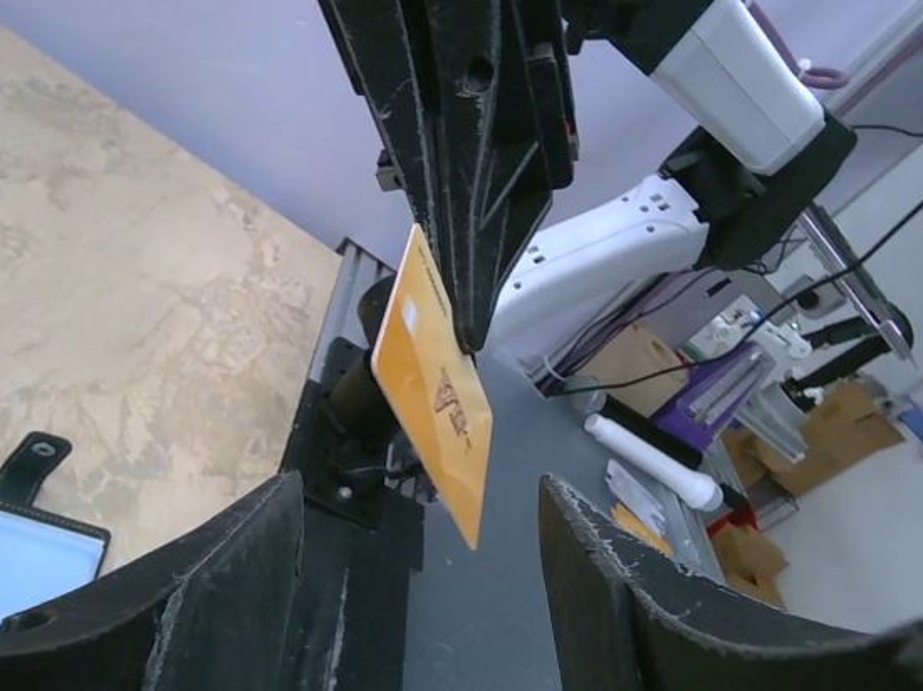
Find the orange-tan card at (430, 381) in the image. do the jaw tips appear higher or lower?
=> lower
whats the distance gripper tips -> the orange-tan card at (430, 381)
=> 36 millimetres
